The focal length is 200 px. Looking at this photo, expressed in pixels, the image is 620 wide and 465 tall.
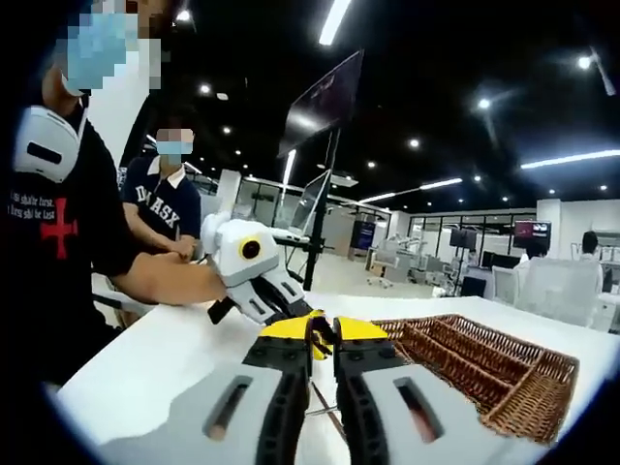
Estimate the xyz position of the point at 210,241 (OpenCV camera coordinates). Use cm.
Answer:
(-12.7, 1.8, 21.1)

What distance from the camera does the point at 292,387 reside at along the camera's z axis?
0.053m

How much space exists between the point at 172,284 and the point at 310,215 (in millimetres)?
476

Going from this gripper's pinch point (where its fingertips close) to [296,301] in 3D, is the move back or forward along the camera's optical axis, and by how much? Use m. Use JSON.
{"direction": "forward", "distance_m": 0.095}

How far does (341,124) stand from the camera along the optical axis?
610mm

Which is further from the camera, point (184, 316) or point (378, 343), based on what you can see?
point (184, 316)

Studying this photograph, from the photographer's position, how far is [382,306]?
54.3cm

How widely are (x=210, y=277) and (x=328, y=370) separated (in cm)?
23.1

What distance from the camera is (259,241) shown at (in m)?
0.215

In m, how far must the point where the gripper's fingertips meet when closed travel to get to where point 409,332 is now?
0.260

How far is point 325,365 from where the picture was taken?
0.784ft

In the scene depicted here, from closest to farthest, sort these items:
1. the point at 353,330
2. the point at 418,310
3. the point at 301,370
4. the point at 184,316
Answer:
the point at 301,370 → the point at 353,330 → the point at 184,316 → the point at 418,310

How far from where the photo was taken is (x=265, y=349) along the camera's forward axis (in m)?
0.072

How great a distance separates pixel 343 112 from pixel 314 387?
2.286ft

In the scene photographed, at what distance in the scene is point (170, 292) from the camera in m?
0.268

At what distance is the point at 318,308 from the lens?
46.6 centimetres

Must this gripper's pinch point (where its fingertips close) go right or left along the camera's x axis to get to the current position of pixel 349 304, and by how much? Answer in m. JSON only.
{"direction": "right", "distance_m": 0.066}

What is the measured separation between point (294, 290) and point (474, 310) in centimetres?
69.5

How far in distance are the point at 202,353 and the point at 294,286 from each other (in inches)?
6.15

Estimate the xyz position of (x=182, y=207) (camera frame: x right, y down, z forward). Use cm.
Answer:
(-57.6, -7.8, 70.9)

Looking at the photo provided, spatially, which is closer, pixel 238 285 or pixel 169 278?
pixel 238 285

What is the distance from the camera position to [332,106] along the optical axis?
656 mm

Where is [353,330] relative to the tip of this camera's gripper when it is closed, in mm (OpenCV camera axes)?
(4, -5, -38)

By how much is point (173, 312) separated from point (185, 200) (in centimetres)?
61.8

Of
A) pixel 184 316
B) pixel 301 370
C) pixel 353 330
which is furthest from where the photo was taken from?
pixel 184 316

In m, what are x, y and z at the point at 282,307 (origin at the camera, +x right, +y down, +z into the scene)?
(-0.046, 0.096, 0.225)

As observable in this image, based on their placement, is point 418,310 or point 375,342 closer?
point 375,342
